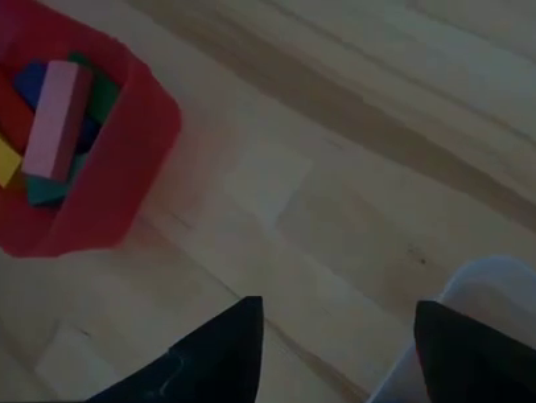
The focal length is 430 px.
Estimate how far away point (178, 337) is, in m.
0.270
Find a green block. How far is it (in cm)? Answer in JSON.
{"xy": [104, 87], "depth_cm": 28.0}
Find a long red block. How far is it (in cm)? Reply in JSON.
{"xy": [7, 111], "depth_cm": 29.9}
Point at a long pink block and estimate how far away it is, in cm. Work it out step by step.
Position in the image: (66, 86)
Edges: (43, 176), (72, 64)
Span in pixels = sqrt((72 - 43)^2 + (176 - 64)^2) = 116 px
Real span ≈ 7.4 cm
Distance = focal length * real span / span in pixels = 430 * 7.4 / 116 = 27.4 cm
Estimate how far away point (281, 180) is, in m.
0.262
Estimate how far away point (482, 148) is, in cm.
23.5
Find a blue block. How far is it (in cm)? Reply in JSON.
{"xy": [28, 81], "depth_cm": 29.4}
